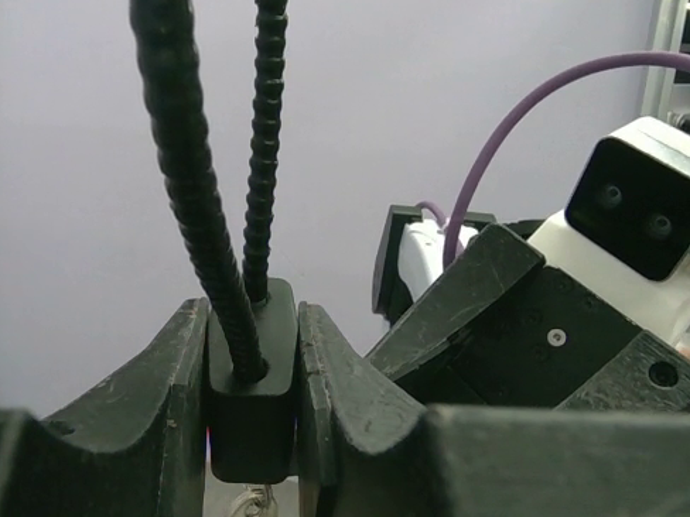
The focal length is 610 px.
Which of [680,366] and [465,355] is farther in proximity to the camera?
[465,355]

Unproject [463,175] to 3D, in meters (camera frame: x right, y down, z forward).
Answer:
(0.159, -0.115, 0.870)

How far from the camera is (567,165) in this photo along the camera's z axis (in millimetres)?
852

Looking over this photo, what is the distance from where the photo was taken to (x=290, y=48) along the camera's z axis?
0.873 meters

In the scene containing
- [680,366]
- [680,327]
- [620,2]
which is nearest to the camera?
[680,366]

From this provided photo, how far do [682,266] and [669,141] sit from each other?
0.134ft

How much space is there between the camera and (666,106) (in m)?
0.817

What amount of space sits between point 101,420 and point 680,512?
64mm

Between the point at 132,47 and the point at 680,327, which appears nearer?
the point at 680,327

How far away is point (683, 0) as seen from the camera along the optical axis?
79.1 cm

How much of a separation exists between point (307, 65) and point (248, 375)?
82.1 cm

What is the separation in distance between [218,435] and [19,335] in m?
1.046

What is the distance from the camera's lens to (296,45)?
2.861 feet

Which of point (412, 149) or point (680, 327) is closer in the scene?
point (680, 327)

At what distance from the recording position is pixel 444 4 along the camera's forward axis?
0.838 m

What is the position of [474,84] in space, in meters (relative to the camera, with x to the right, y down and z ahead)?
(0.171, -0.237, 0.849)

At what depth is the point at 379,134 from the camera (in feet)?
2.871

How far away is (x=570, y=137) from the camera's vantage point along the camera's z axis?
0.847 metres

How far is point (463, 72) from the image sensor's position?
0.849 m

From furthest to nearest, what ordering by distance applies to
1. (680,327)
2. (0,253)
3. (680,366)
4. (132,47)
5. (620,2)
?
(0,253)
(132,47)
(620,2)
(680,327)
(680,366)

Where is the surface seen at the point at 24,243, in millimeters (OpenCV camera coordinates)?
(-547, -25, 977)

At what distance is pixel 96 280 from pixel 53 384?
0.210m

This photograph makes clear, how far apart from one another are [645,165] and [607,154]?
0.012m
